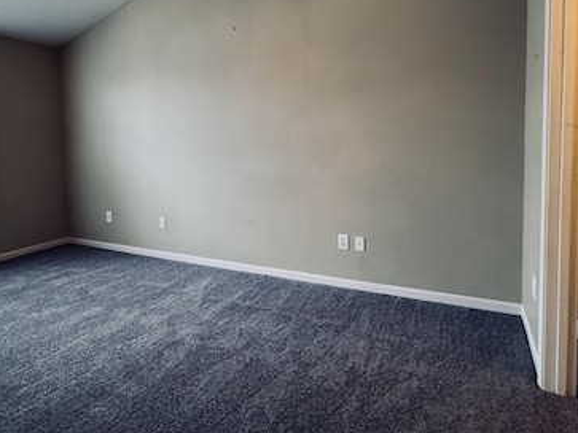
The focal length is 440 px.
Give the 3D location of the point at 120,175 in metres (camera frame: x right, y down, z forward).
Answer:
(-1.85, -0.45, 4.58)

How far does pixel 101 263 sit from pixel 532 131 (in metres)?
3.75

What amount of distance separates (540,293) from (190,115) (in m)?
3.02

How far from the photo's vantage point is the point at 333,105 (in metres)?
3.49

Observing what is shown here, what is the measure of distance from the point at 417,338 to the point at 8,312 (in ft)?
9.21

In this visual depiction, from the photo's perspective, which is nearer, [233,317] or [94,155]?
[233,317]

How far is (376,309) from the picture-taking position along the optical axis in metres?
3.31

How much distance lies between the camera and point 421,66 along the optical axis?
10.5ft

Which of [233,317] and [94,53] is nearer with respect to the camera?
[233,317]

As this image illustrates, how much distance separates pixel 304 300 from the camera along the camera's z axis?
3.46 metres

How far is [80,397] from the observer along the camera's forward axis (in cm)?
215

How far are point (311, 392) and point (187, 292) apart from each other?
62.8 inches

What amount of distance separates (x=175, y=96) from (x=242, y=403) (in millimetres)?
2942

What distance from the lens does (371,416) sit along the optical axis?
84.7 inches

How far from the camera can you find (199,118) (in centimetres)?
404

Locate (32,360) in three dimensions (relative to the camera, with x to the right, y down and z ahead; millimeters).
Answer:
(-1483, 822, 2456)

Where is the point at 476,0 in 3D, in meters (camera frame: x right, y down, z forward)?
(1.20, -1.43, 2.99)

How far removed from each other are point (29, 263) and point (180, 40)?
2723 mm

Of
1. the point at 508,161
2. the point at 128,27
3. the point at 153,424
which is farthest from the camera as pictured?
the point at 128,27

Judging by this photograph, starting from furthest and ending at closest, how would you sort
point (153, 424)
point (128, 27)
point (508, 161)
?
point (128, 27) > point (508, 161) > point (153, 424)

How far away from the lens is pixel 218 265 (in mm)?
4210

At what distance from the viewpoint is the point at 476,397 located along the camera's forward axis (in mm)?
2338
